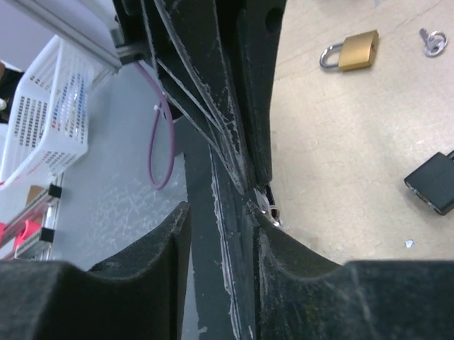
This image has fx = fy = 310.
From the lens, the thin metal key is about 261 millimetres away.
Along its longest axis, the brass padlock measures 58 millimetres.
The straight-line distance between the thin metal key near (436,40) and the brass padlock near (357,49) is 65 millimetres.
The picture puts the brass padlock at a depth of 300 millimetres.
